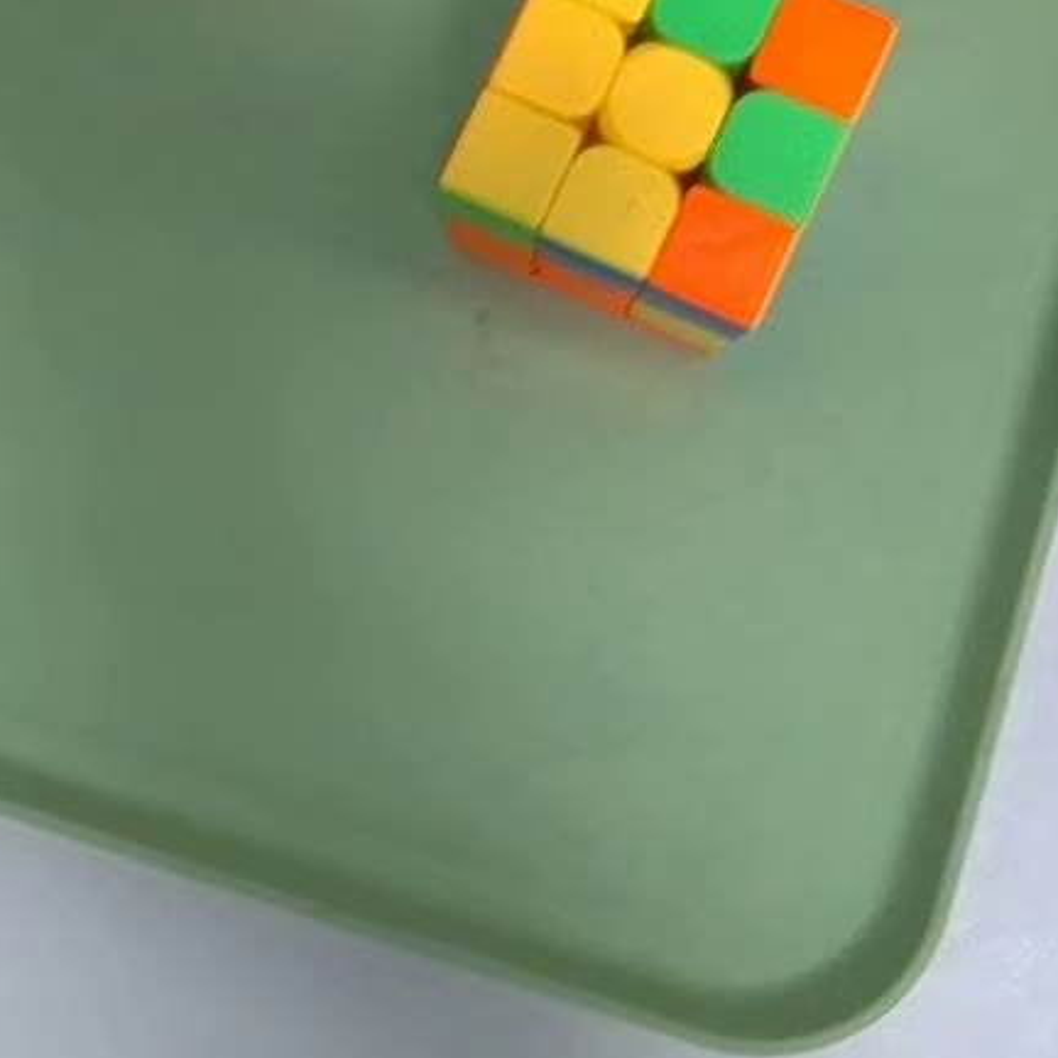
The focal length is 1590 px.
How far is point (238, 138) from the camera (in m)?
0.315
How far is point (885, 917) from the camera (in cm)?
29.0
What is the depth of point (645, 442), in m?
0.302
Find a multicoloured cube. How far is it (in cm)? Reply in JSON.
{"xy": [689, 64], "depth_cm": 25.1}
